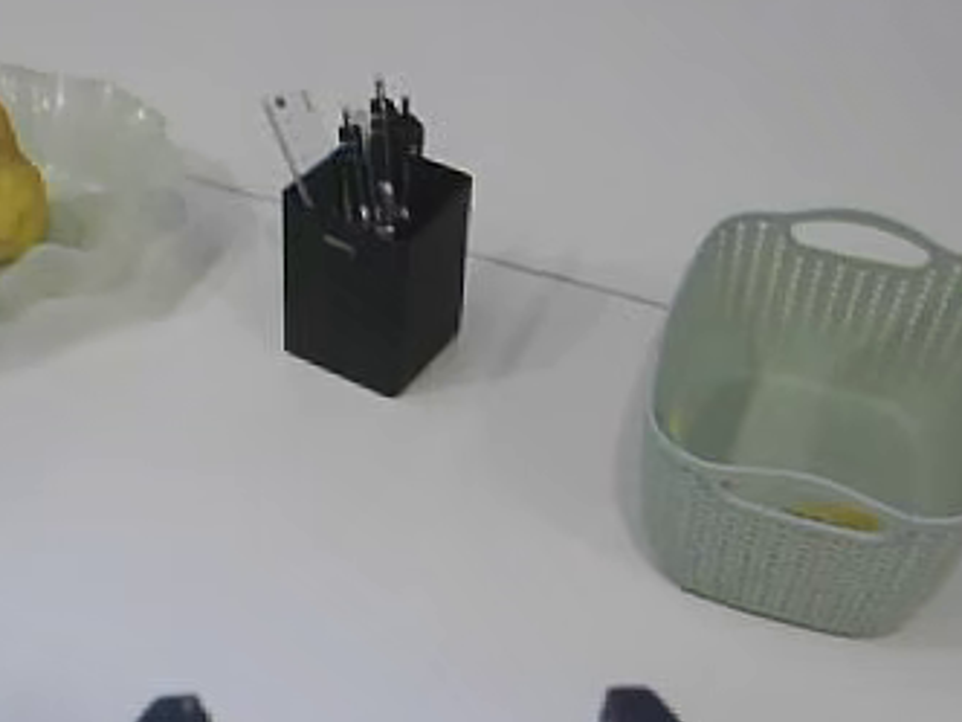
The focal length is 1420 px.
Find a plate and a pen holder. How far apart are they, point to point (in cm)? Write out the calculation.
Plate: at (102, 149), depth ≈ 89.0 cm
Pen holder: at (375, 303), depth ≈ 72.5 cm
Offset across the image ≈ 20.6 cm
Depth offset = 89.0 - 72.5 = 16.5 cm
Total distance = √(offset across the image² + depth offset²) = √(20.6² + 16.5²) = 26.4 cm
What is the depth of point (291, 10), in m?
1.089
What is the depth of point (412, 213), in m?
0.751
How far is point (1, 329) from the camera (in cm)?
79.3
